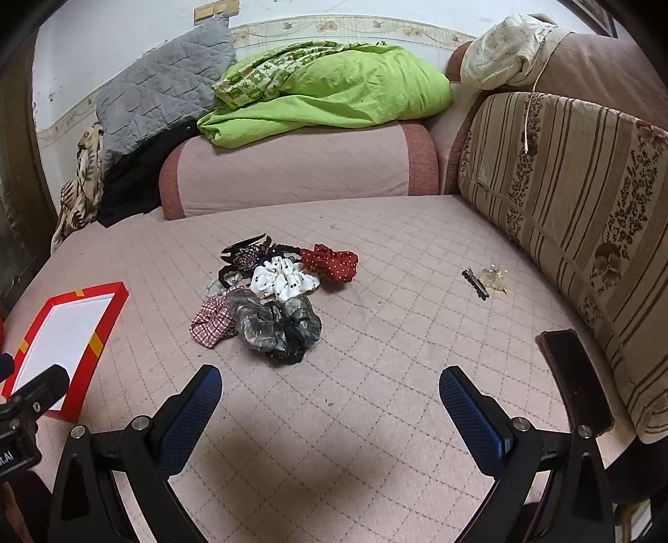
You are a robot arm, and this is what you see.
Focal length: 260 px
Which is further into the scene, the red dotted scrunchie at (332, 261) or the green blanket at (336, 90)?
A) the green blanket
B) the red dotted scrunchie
A
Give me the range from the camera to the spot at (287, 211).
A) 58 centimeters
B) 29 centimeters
A
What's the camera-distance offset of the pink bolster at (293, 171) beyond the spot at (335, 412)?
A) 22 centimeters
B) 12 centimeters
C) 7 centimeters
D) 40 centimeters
D
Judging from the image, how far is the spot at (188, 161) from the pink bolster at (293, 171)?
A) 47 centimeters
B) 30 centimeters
B
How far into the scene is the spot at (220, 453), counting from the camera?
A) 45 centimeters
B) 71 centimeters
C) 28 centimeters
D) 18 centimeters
D
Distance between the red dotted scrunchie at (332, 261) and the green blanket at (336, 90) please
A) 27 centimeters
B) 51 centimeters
B
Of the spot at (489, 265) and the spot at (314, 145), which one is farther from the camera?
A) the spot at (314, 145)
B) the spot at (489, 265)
A
